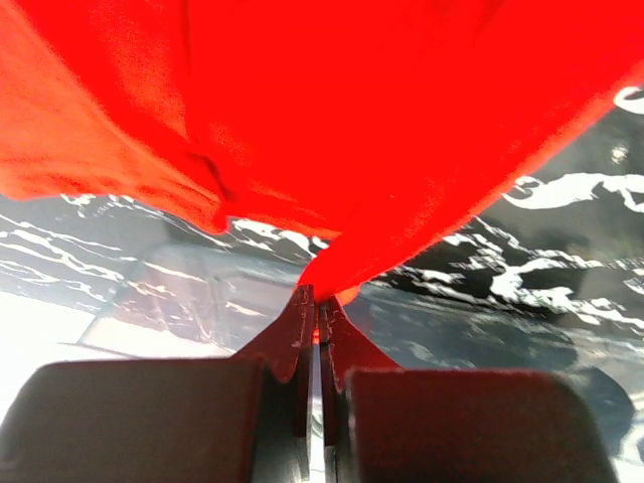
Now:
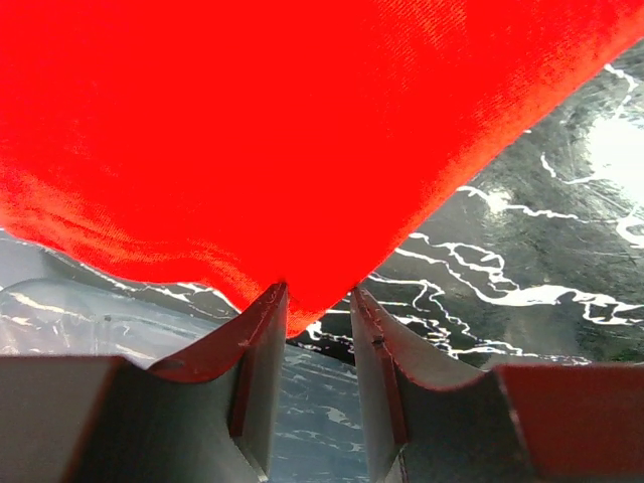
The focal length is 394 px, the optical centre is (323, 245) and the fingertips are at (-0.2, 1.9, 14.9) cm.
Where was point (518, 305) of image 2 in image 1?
[557, 206]
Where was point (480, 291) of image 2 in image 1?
[509, 194]
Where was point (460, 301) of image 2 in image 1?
[499, 211]
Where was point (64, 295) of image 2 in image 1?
[183, 259]
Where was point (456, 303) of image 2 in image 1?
[496, 214]
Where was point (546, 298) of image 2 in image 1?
[581, 193]
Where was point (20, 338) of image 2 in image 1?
[163, 307]
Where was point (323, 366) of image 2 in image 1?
[394, 296]
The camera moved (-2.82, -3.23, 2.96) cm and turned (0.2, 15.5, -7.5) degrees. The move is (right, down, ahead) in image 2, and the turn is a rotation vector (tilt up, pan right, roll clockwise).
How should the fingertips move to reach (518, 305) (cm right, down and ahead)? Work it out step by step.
In image 1: (557, 206)
Lens distortion: small
Corrected for the turn = (557, 206) rotated by (-0.2, -15.5, 7.5) degrees = (433, 233)
Parallax in x = 433 - 518 = -85 px
Pixels from centre = 433 - 323 = 110 px
Depth = (focal length * move right - pixels from centre * move ahead) / parallax = (394 * (-2.82) - 110 * 2.96) / (-85) = (-1111.08 - 325.6) / (-85) = -1436.68 / (-85) = 16.9 cm
Right of the camera = (x - centre x) * depth / focal length = (518 - 323) * 16.9 / 394 = 8.4 cm
Down from the camera = (y - centre y) * depth / focal length = (305 - 245) * 16.9 / 394 = 2.6 cm
Offset = (right, down, depth) - fingertips = (8.4, 2.6, 16.9) - (-0.2, 1.9, 14.9) = (8.6, 0.7, 2.0) cm
If I closed now, would that point be between the fingertips? no
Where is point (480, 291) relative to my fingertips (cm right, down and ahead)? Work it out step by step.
In image 1: (509, 194)
Lens distortion: small
Corrected for the turn = (509, 194) rotated by (-0.2, -15.5, 7.5) degrees = (395, 216)
Parallax in x = 395 - 480 = -85 px
Pixels from centre = 395 - 323 = 72 px
Depth = (focal length * move right - pixels from centre * move ahead) / parallax = (394 * (-2.82) - 72 * 2.96) / (-85) = (-1111.08 - 213.12) / (-85) = -1324.2 / (-85) = 15.6 cm
Right of the camera = (x - centre x) * depth / focal length = (480 - 323) * 15.6 / 394 = 6.2 cm
Down from the camera = (y - centre y) * depth / focal length = (291 - 245) * 15.6 / 394 = 1.8 cm
Offset = (right, down, depth) - fingertips = (6.2, 1.8, 15.6) - (-0.2, 1.9, 14.9) = (6.4, -0.1, 0.7) cm
If I closed now, would that point be between the fingertips? no
